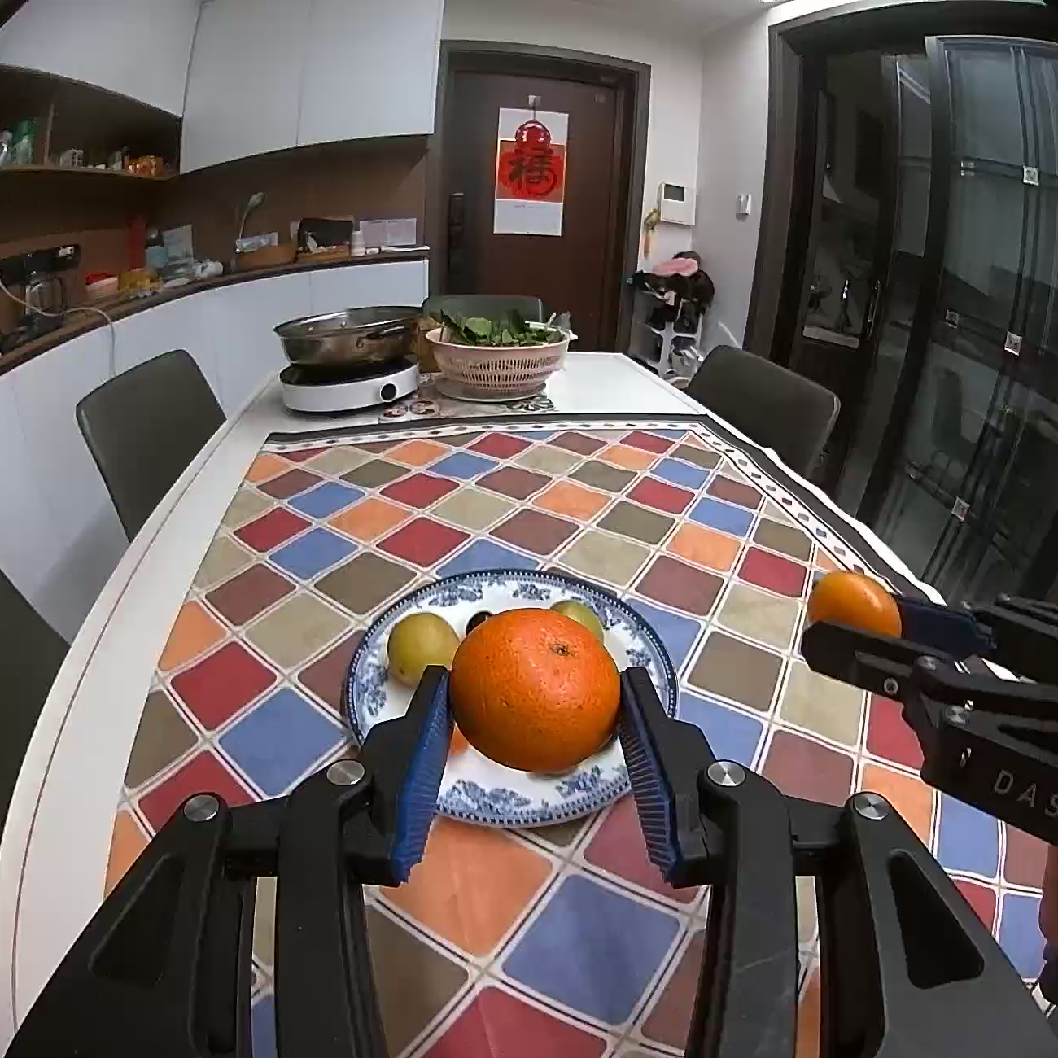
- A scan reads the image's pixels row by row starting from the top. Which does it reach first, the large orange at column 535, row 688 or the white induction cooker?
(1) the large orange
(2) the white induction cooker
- 2
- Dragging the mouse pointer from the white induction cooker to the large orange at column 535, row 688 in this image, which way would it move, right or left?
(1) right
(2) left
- 1
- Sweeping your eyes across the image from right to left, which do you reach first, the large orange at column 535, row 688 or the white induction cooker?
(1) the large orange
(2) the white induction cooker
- 1
